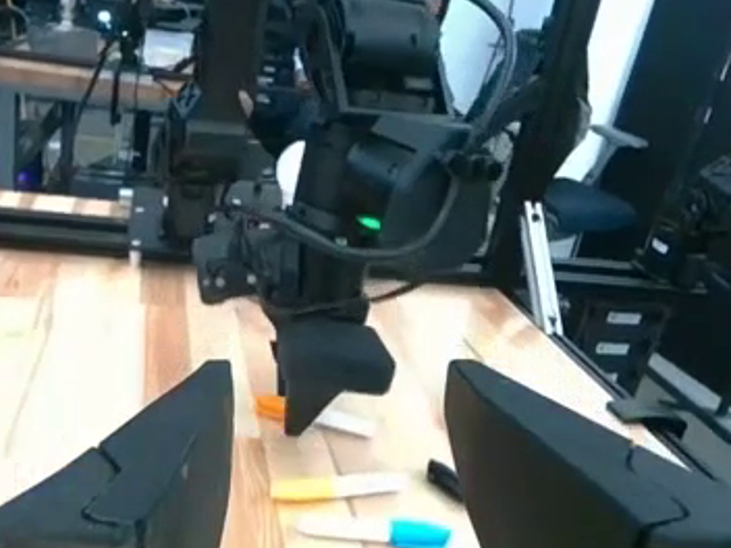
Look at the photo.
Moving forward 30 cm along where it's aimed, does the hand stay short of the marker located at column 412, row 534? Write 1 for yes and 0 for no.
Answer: 0
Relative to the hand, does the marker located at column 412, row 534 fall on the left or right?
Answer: Right
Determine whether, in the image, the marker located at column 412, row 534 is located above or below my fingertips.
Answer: Below
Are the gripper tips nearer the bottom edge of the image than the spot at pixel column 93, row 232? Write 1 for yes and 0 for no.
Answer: 1
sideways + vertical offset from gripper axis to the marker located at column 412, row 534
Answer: Right 6.0 cm, then down 20.7 cm
